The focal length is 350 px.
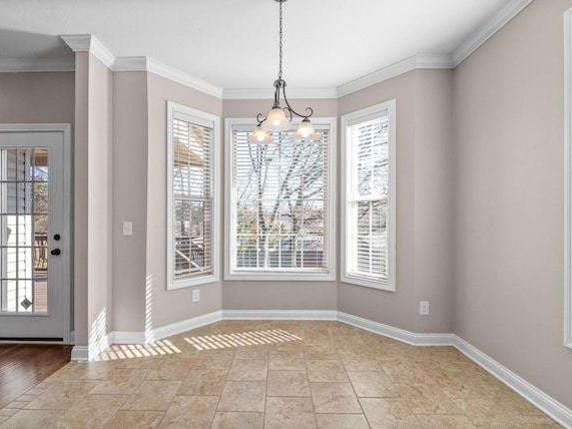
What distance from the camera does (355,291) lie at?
402 cm

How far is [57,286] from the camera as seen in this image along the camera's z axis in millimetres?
3434

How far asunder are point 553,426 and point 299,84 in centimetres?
368

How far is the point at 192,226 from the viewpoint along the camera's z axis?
3947 mm

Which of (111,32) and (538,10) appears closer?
(538,10)

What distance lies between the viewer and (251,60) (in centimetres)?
345

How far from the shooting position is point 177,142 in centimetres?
379

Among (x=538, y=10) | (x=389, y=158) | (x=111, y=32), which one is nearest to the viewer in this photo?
(x=538, y=10)

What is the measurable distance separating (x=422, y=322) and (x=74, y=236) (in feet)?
11.3

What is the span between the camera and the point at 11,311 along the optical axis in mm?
3444

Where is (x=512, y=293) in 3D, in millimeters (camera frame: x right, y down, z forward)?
(1687, 586, 2622)

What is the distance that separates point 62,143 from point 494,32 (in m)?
4.03

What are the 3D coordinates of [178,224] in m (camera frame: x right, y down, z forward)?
(-1.18, 0.10, 3.82)

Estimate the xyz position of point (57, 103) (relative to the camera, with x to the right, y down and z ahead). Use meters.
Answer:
(-2.30, -1.12, 3.46)

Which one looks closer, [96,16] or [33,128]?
[96,16]

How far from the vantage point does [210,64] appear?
354 cm

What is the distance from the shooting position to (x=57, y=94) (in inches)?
136

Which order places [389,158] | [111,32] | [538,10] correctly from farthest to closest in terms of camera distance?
1. [389,158]
2. [111,32]
3. [538,10]

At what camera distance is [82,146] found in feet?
9.98

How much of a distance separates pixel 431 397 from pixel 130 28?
3684mm

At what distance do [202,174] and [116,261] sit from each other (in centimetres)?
132

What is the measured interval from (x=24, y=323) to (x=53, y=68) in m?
2.58

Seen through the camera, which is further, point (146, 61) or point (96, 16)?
point (146, 61)
